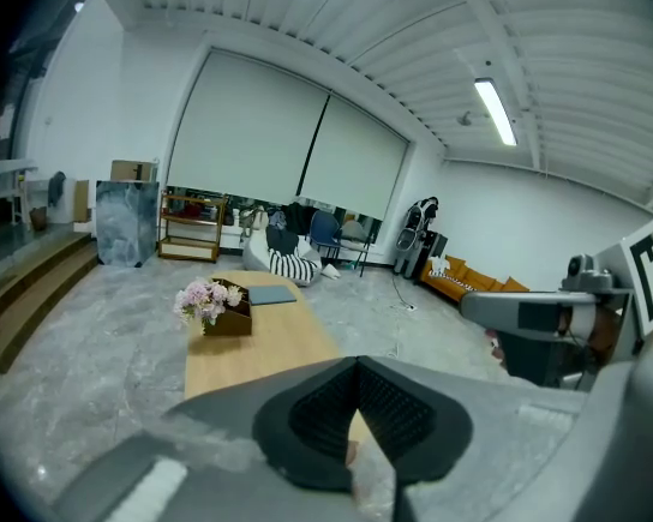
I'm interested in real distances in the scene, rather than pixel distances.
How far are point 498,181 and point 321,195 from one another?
9.880 feet

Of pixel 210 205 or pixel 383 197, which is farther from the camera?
pixel 383 197

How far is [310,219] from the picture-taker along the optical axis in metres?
2.65

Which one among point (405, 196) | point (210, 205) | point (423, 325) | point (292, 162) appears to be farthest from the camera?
point (405, 196)

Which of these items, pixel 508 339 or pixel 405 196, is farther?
pixel 405 196

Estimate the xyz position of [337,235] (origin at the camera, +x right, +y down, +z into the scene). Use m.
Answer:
(0.164, -0.370, 2.636)

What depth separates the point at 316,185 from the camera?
2.55 m

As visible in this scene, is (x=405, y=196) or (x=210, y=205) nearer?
(x=210, y=205)

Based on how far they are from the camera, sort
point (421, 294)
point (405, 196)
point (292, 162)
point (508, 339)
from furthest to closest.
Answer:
point (405, 196), point (421, 294), point (292, 162), point (508, 339)

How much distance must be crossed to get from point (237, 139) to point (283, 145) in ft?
1.94

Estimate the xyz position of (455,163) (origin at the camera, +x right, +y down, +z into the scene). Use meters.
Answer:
(2.494, -1.970, 2.807)

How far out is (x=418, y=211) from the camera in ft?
9.50

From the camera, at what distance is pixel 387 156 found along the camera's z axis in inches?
106.78

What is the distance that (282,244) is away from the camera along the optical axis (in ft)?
7.21

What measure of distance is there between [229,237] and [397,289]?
2.42 meters

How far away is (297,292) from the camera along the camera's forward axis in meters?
0.94

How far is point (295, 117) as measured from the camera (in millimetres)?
2041

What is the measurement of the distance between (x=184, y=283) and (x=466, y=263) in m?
3.85

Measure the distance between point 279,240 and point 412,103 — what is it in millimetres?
2816

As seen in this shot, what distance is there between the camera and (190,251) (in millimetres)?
1796

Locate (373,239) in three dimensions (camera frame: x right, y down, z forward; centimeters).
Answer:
(89.3, -41.4, 333.7)

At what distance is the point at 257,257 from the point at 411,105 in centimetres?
307.4

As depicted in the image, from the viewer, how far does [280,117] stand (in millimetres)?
1972
